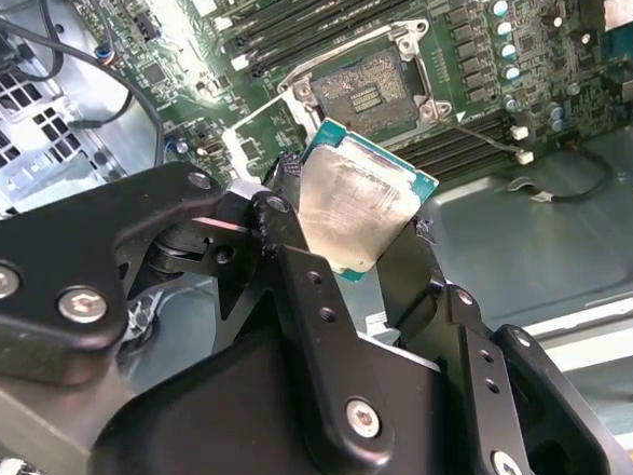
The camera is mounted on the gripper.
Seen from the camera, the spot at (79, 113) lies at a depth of 31.0 centimeters.
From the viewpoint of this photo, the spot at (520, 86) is 27.9 centimeters away.
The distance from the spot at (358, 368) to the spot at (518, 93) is 27.0 centimeters.
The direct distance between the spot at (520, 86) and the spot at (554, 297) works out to 14.4 centimeters.
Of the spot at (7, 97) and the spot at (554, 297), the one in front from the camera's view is the spot at (554, 297).
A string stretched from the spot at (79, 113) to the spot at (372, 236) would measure 26.5 centimeters.
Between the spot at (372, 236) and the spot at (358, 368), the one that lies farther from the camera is the spot at (372, 236).
